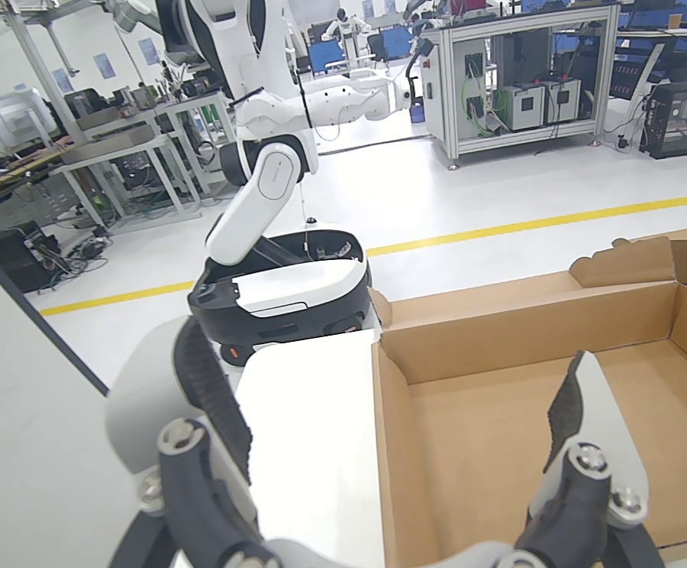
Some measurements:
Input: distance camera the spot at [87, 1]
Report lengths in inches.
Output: 142.4
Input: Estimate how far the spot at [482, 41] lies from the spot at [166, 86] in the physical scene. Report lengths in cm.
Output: 300.1
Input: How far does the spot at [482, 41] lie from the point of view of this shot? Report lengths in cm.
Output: 270.7
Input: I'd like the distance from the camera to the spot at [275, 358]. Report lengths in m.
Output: 0.479
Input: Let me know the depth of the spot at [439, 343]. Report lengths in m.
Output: 0.370
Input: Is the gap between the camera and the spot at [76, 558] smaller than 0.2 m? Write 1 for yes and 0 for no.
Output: 0
